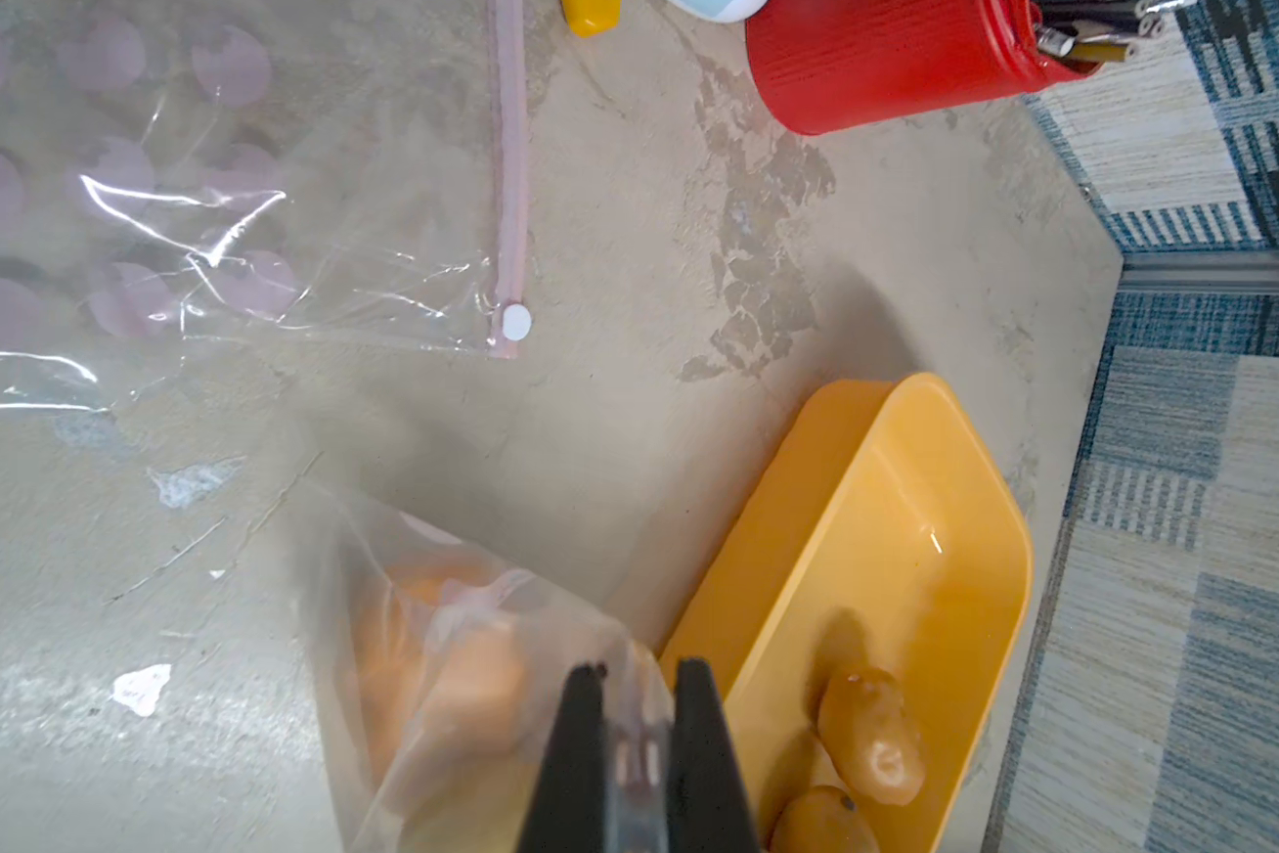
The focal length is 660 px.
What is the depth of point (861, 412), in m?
0.381
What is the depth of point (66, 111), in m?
0.216
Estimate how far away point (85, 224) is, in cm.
22.0
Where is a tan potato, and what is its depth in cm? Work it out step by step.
Pixel: (870, 734)
Edges: (830, 756), (911, 719)
Apparent span = √((911 − 830)² + (756 − 719)²) = 89 px
Real span ≈ 5.5 cm
Distance from the camera = focal length × real span / apparent span = 660 × 5.5 / 89 = 40.8 cm
